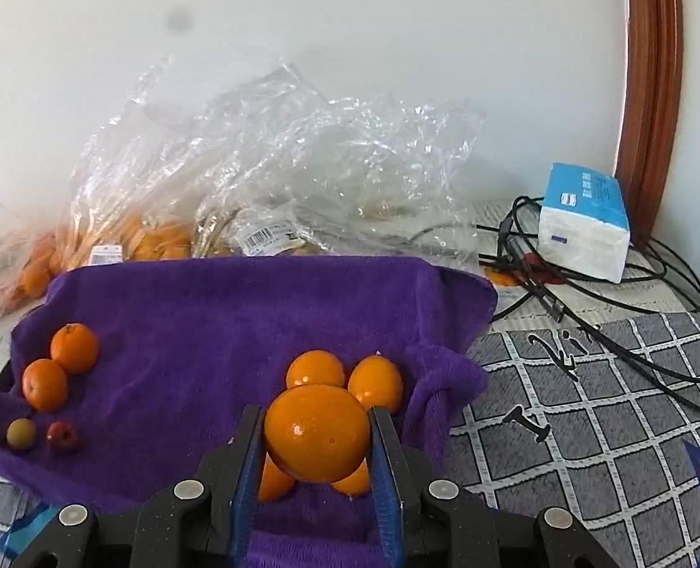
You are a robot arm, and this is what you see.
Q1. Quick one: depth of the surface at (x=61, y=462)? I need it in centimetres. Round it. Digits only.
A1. 18

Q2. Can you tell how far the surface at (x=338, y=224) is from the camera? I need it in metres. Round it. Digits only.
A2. 0.33

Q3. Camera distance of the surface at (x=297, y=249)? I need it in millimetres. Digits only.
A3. 311

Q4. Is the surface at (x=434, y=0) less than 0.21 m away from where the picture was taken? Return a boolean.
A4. false

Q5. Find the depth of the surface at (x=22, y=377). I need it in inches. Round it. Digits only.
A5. 9

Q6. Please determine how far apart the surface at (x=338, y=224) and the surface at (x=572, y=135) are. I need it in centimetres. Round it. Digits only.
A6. 33

